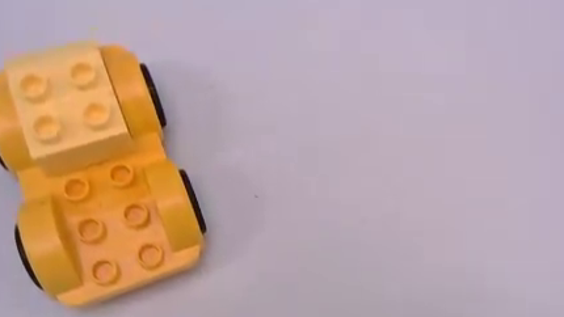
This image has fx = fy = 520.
Query: Compute the depth of the yellow brick @ [60, 89] in camera coordinates. In centimetres, please.
Result: 17.4 centimeters
Query: How far is the yellow brick @ [60, 89] from the car @ [110, 223] (centimetres)?
Result: 4.9 centimeters
Query: how long is the car
In centimetres, please.
Result: 8.9 centimeters
